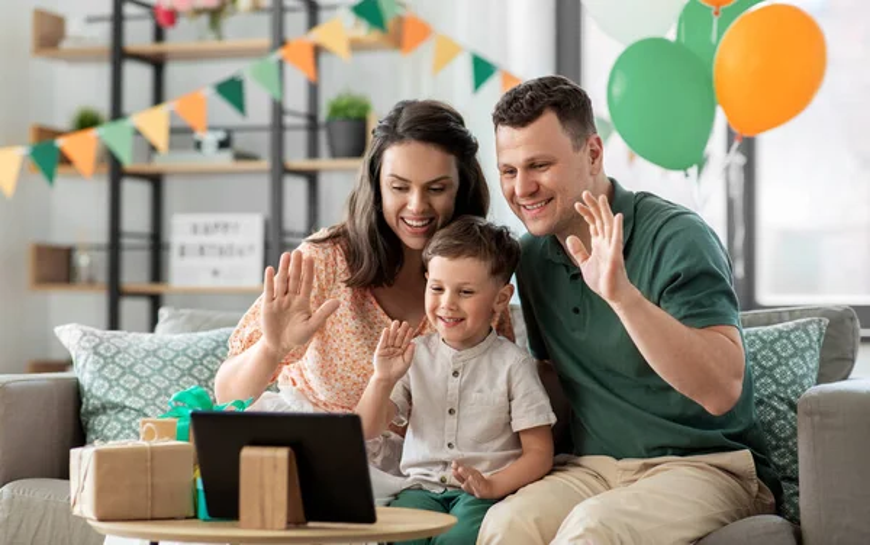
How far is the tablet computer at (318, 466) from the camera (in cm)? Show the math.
Edges: (198, 468), (369, 471)
Physical size ≈ 21.9 cm
Size in pixels = √((369 − 198)² + (471 − 468)²) = 171 px
Focal length ≈ 1190 px
Depth = focal length × physical size ÷ size in pixels = 1190 × 21.9 ÷ 171 = 152.4 cm
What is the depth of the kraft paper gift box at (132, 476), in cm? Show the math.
Edges: (69, 482), (194, 482)
Physical size ≈ 16.9 cm
Size in pixels = 194 − 69 = 125 px
Depth = focal length × physical size ÷ size in pixels = 1190 × 16.9 ÷ 125 = 160.9 cm
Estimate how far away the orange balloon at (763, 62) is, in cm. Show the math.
Edges: (768, 4), (768, 131)
Physical size ≈ 32.7 cm
Size in pixels = 131 − 4 = 127 px
Depth = focal length × physical size ÷ size in pixels = 1190 × 32.7 ÷ 127 = 306.4 cm
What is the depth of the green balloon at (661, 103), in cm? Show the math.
Edges: (663, 38), (663, 168)
Physical size ≈ 34.6 cm
Size in pixels = 168 − 38 = 130 px
Depth = focal length × physical size ÷ size in pixels = 1190 × 34.6 ÷ 130 = 316.7 cm
